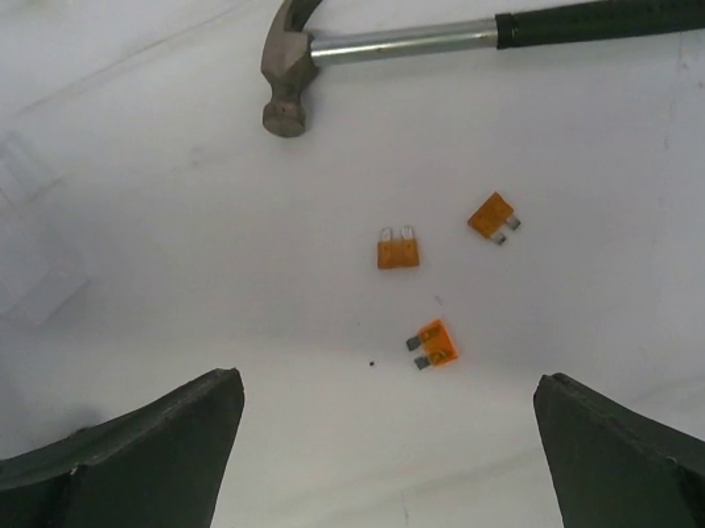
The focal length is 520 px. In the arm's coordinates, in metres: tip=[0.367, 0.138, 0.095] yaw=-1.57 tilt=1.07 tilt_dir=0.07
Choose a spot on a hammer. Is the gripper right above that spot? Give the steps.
Hammer: pixel (501, 29)
Spot straight below the gripper: (410, 395)
Offset right in the image ≈ 0.044 m
Offset up in the image ≈ 0.164 m
Image right, in the arm's axes = (cos(yaw), sin(yaw)) = (cos(-1.57), sin(-1.57)) = (0.001, -1.000)
Image up, in the arm's axes = (-sin(yaw), cos(yaw)) = (1.000, 0.001)
Move = offset right * image right + offset up * image up = 0.044 * (0.001, -1.000) + 0.164 * (1.000, 0.001) = (0.164, -0.044) m
New position = tip + move = (0.367, 0.138) + (0.164, -0.044) = (0.531, 0.094) m
Length of the move = sqrt(0.164^2 + (-0.044)^2) = 0.170 m
Lined up (within 0.02 m)? 0.170 >= 0.02, so no
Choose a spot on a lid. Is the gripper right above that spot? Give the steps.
Lid: pixel (25, 252)
Spot straight below the gripper: (410, 395)
Offset right in the image ≈ -0.198 m
Offset up in the image ≈ 0.072 m
Image right, in the arm's axes = (cos(yaw), sin(yaw)) = (cos(-1.57), sin(-1.57)) = (0.001, -1.000)
Image up, in the arm's axes = (-sin(yaw), cos(yaw)) = (1.000, 0.001)
Move = offset right * image right + offset up * image up = -0.198 * (0.001, -1.000) + 0.072 * (1.000, 0.001) = (0.072, 0.198) m
New position = tip + move = (0.367, 0.138) + (0.072, 0.198) = (0.439, 0.336) m
Length of the move = sqrt(0.072^2 + 0.198^2) = 0.211 m
Lined up (within 0.02 m)? 0.211 >= 0.02, so no
